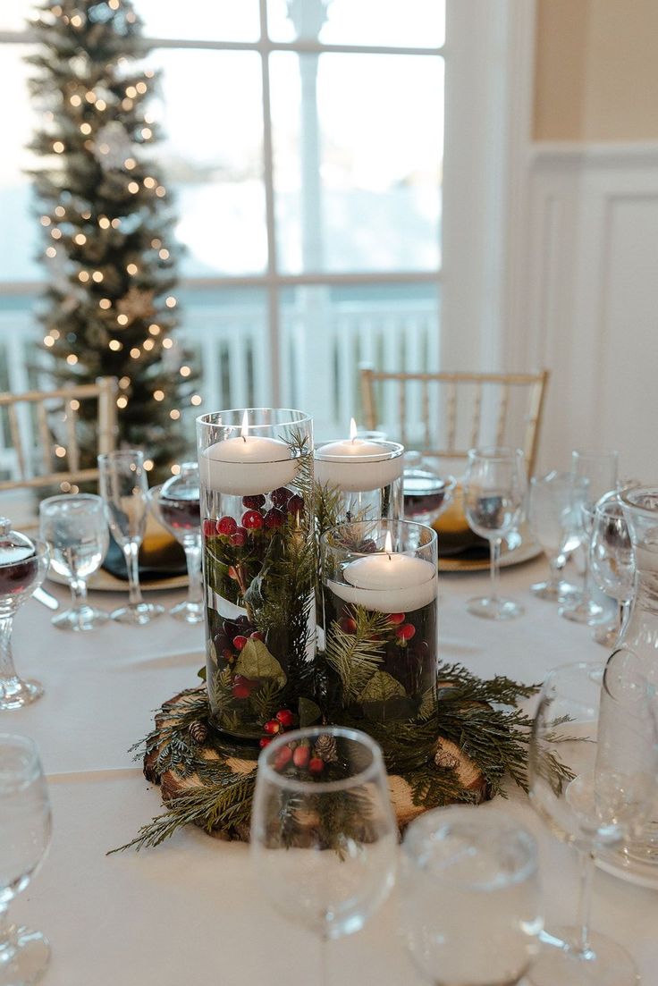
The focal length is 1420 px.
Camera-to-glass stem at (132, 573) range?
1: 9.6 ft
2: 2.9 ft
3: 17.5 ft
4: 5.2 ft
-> 4
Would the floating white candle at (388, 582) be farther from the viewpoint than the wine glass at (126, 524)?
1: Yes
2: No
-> 2
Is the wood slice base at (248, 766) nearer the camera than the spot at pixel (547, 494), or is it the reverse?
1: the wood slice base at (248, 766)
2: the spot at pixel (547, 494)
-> 1
